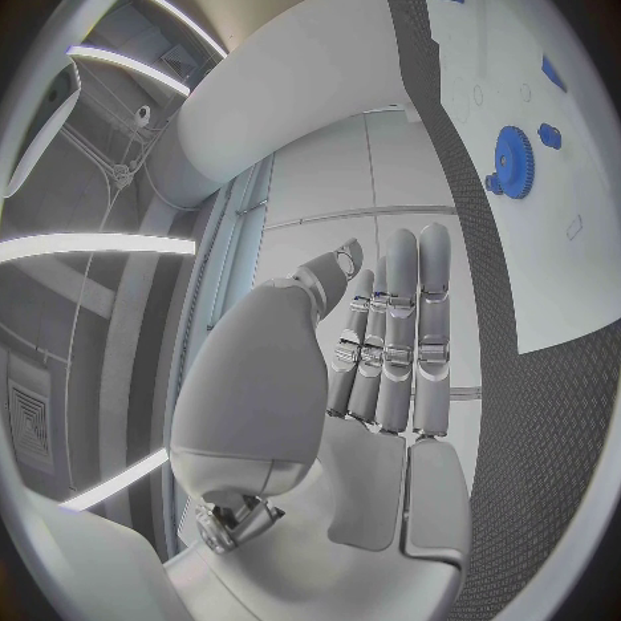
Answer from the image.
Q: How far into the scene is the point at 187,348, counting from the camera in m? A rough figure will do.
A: 1.5m
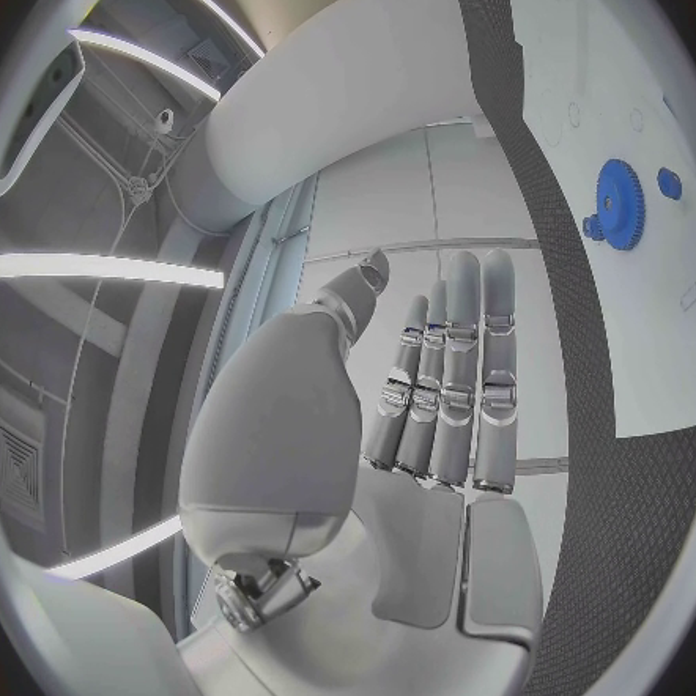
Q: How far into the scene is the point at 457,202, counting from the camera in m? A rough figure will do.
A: 1.1m
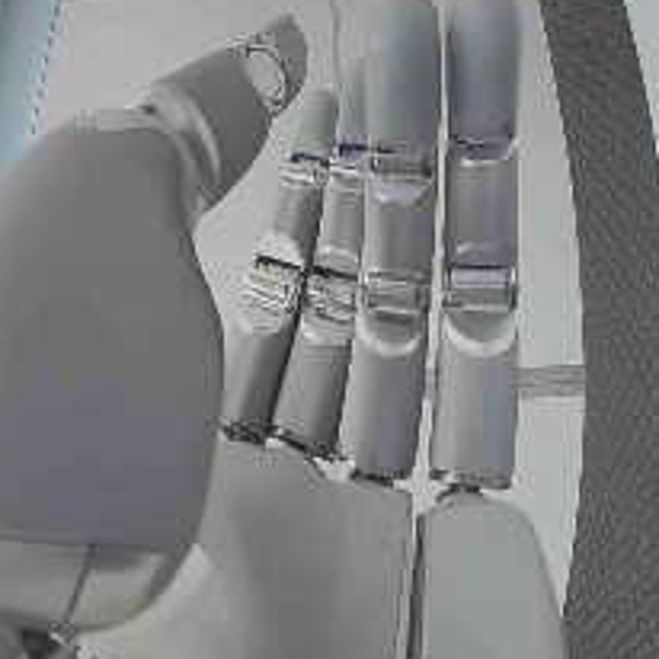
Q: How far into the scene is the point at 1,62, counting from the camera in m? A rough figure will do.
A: 1.3m
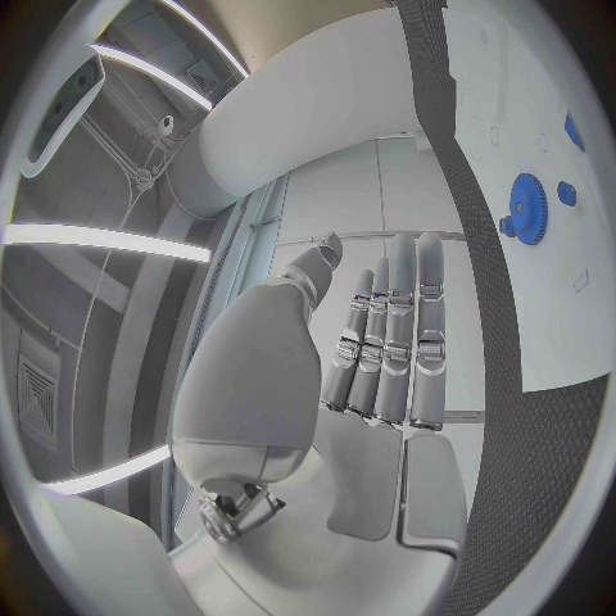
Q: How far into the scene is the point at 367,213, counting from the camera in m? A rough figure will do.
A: 1.2m
